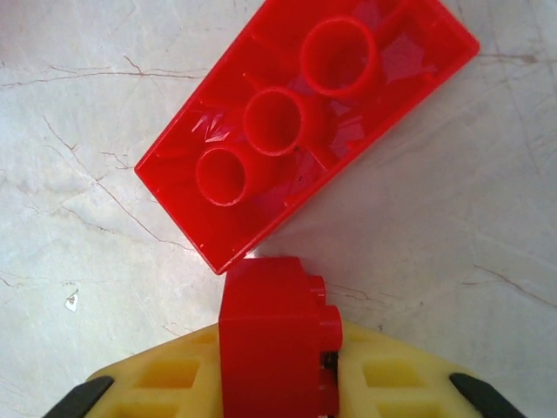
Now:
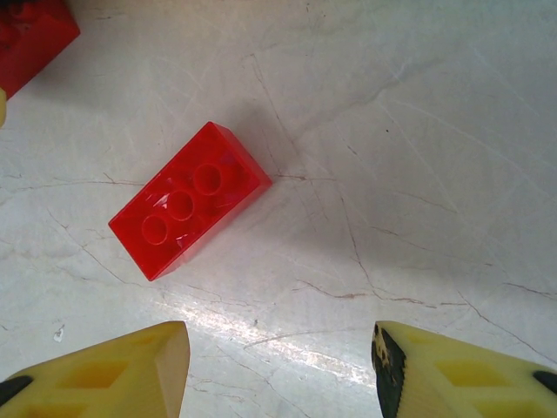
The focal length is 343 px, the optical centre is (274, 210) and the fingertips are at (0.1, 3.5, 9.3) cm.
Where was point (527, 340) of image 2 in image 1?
out of view
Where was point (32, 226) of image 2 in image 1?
[27, 145]
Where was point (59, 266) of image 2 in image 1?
[66, 207]
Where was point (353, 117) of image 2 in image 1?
out of view
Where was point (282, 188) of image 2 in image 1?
[474, 83]
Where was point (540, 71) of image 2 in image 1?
out of view
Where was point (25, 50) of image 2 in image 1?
out of view
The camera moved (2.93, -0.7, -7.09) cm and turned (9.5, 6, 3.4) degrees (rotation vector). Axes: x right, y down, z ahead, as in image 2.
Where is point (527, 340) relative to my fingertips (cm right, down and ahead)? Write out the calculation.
Match in image 1: out of view, so can't triangulate
Depth by eye ~ 12.9 cm
Right of the camera ~ 9.7 cm
Down from the camera ~ 4.9 cm
From the fingertips = (right, down, depth) - fingertips = (9.7, 4.9, 12.9) - (0.1, 3.5, 9.3) = (9.6, 1.4, 3.6) cm
Would closing now pinch that exact spot? no
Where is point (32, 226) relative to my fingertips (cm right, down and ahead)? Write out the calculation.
Match in image 1: (27, 145)
Lens distortion: small
With the camera's turn undone = (27, 145) rotated by (-9.5, -6, -3.4) degrees = (-30, 216)
Shift in x = -30 - 32 = -62 px
Pixels from centre = -30 - 274 = -304 px
Depth = (focal length * move right - pixels from centre * move ahead) / shift = (343 * 2.93 - (-304) * (-7.09)) / (-62) = (1004.99 - 2155.36) / (-62) = -1150.37 / (-62) = 18.6 cm
Right of the camera = (x - centre x) * depth / focal length = (32 - 274) * 18.6 / 343 = -13.1 cm
Down from the camera = (y - centre y) * depth / focal length = (226 - 210) * 18.6 / 343 = 0.9 cm
From the fingertips = (right, down, depth) - fingertips = (-13.1, 0.9, 18.6) - (0.1, 3.5, 9.3) = (-13.2, -2.6, 9.3) cm
Would closing now pinch that exact spot? no
